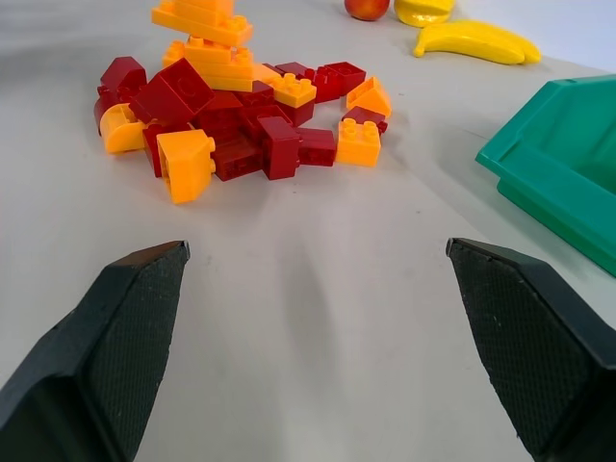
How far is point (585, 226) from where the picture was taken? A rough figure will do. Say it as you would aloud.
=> Nine inches
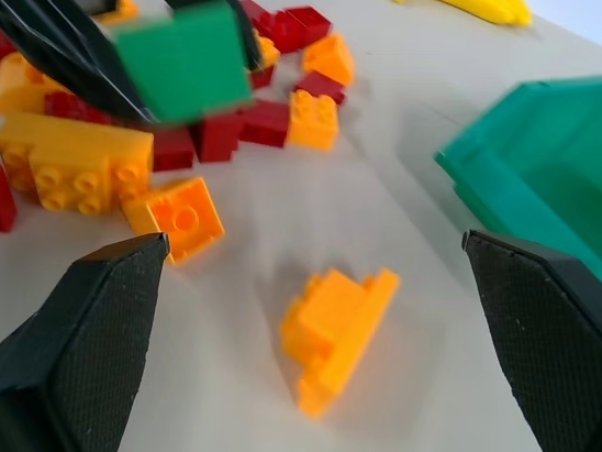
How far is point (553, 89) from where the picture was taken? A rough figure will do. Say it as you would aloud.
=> Ten inches
